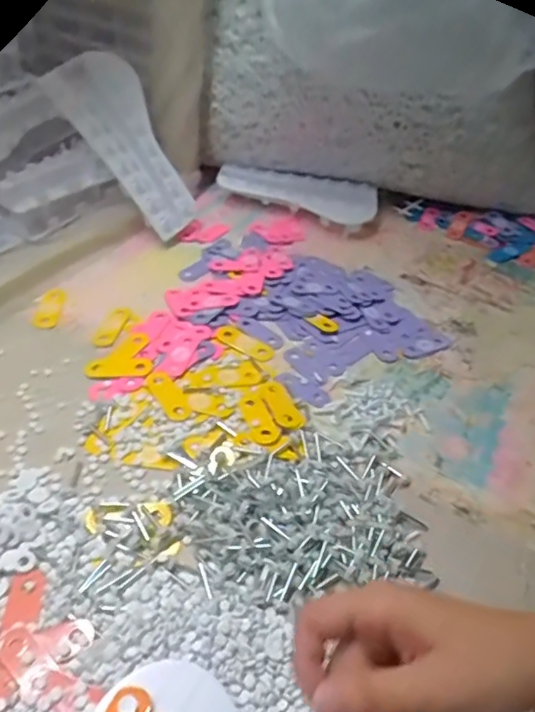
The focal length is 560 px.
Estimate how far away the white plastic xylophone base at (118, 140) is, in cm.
69.4
